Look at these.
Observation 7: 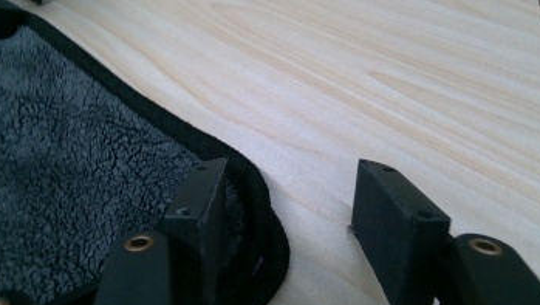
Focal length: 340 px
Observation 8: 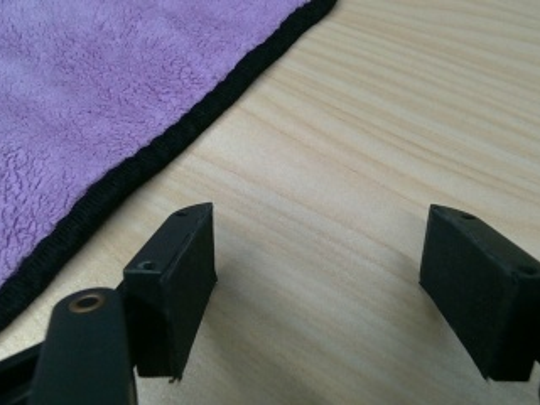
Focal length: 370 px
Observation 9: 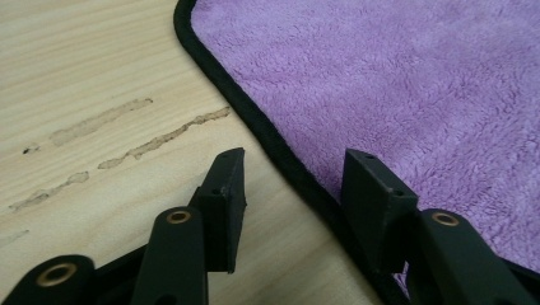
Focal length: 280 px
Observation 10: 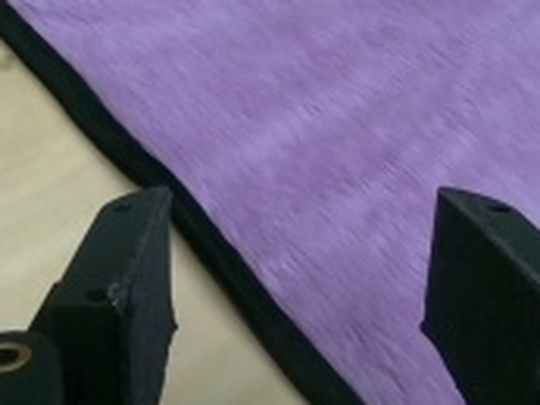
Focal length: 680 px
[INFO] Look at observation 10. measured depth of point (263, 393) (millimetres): 154
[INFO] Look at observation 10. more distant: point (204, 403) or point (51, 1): point (51, 1)
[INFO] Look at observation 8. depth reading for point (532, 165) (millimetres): 124
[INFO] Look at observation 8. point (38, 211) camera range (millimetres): 116
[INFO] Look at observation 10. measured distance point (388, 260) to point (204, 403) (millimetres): 63
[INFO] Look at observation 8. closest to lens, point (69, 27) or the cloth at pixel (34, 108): cloth at pixel (34, 108)
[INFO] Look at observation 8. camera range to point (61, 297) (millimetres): 106
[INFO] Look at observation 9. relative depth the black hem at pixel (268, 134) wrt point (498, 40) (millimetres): -36
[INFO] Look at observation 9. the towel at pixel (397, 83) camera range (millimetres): 145
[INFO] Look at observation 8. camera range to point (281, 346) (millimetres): 97
